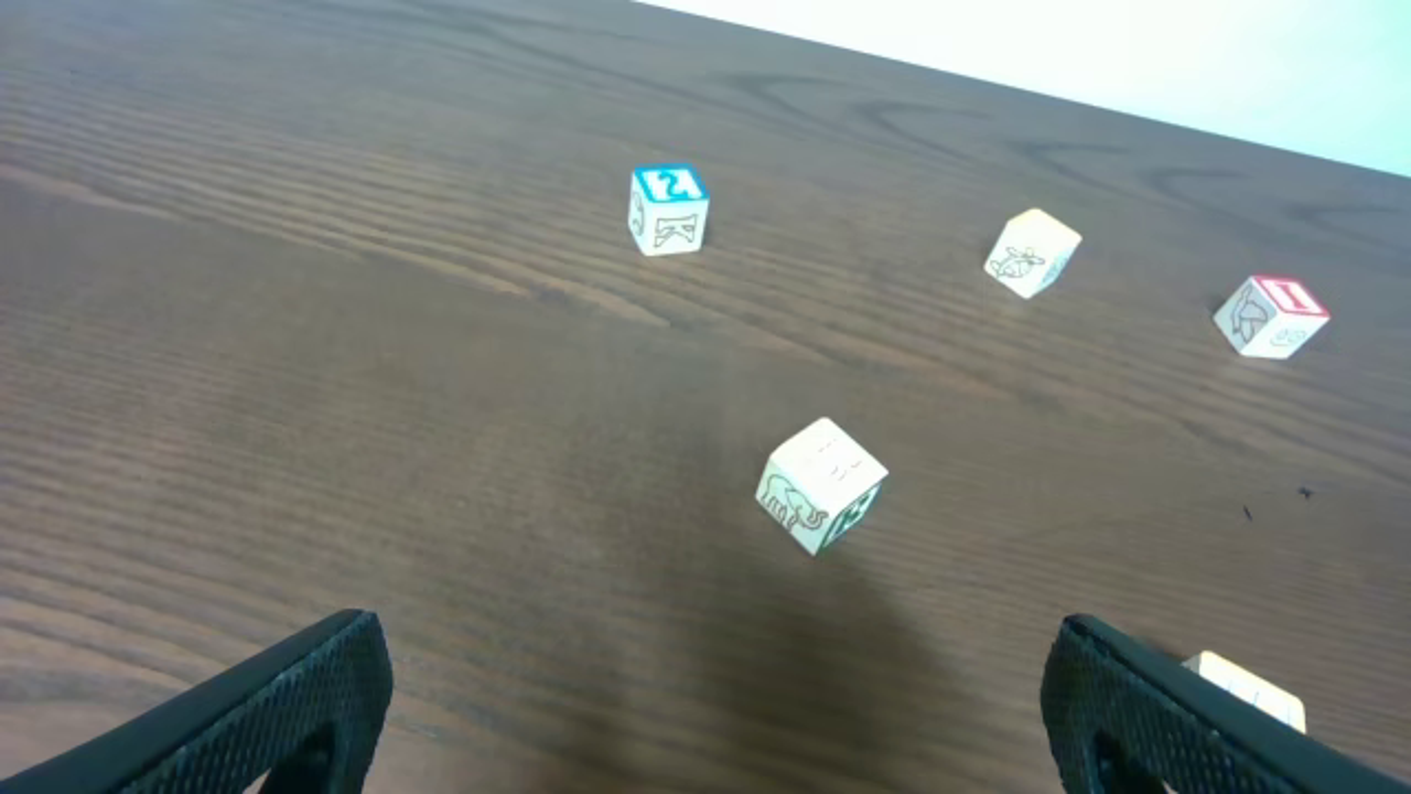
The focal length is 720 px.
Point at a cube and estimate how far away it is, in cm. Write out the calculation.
Location: (821, 481)
Edge pixels: (782, 524), (854, 444)
Span in pixels = sqrt((854 - 782)^2 + (524 - 444)^2) = 108 px
True span ≈ 3.7 cm
Distance = focal length * true span / span in pixels = 720 * 3.7 / 108 = 24.7 cm
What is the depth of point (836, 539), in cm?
25.7
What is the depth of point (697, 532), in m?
0.25
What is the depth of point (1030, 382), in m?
0.33
